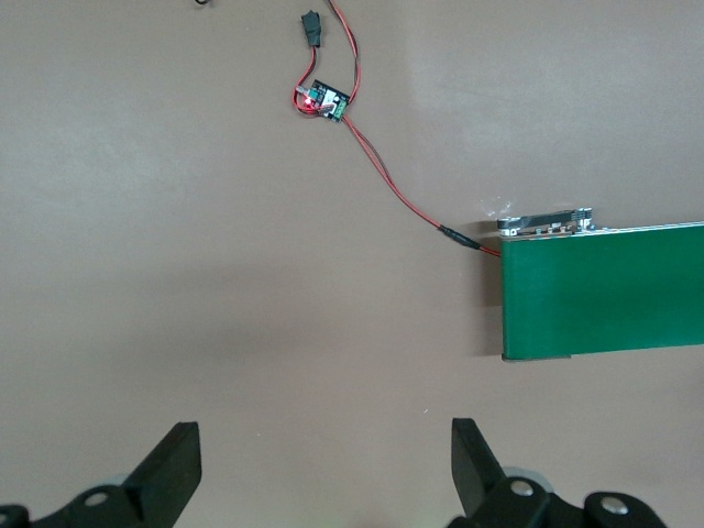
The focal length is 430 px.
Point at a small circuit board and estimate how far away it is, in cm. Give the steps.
Pixel: (323, 96)
Edges: (307, 91), (343, 110)
Size in pixels = √((343 − 307)² + (110 − 91)²) = 41 px
Physical size ≈ 5.0 cm
Distance = focal length × physical size ÷ size in pixels = 430 × 5.0 ÷ 41 = 52.4 cm
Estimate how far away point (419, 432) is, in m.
0.624
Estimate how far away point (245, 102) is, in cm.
54.0
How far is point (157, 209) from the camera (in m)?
0.570
